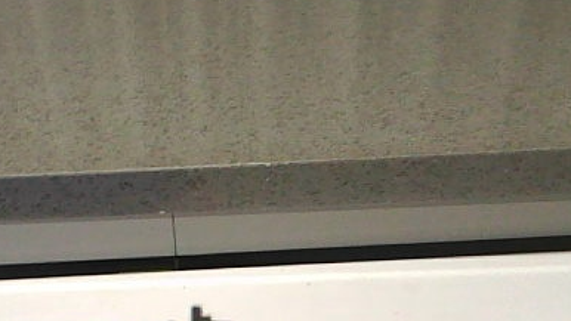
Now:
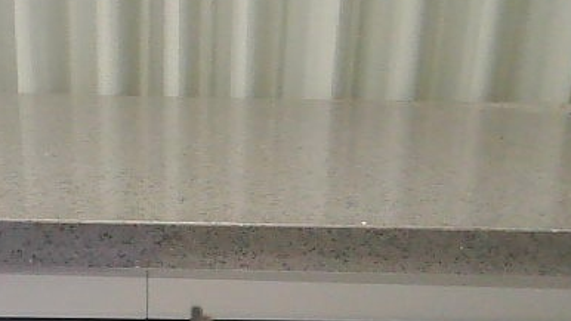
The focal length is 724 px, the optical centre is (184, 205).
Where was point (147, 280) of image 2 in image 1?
[173, 220]
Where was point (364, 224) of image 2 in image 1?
[401, 152]
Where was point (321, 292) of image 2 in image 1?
[355, 222]
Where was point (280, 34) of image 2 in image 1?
out of view
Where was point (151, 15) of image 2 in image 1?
out of view
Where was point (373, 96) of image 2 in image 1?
out of view
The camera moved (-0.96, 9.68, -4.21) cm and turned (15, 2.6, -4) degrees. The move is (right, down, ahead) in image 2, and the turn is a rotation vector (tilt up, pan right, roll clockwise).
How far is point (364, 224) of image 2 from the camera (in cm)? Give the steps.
Match in image 1: (401, 152)
Lens distortion: small
With the camera's turn undone = (401, 152) rotated by (-15, -2.6, 4) degrees = (366, 357)
Parallax in y = 357 - 224 = 133 px
Pixels from centre = 357 - 205 = 152 px
Depth = (focal length * move down - pixels from centre * move ahead) / parallax = (724 * 9.68 - 152 * (-4.21)) / 133 = (7008.32 - (-639.92)) / 133 = 7648.24 / 133 = 57.5 cm
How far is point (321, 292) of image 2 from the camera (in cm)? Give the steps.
Match in image 1: (355, 222)
Lens distortion: small
With the camera's turn undone = (355, 222) rotated by (-15, -2.6, 4) degrees = (319, 427)
Parallax in y = 427 - 292 = 135 px
Pixels from centre = 427 - 205 = 222 px
Depth = (focal length * move down - pixels from centre * move ahead) / parallax = (724 * 9.68 - 222 * (-4.21)) / 135 = (7008.32 - (-934.62)) / 135 = 7942.94 / 135 = 58.8 cm
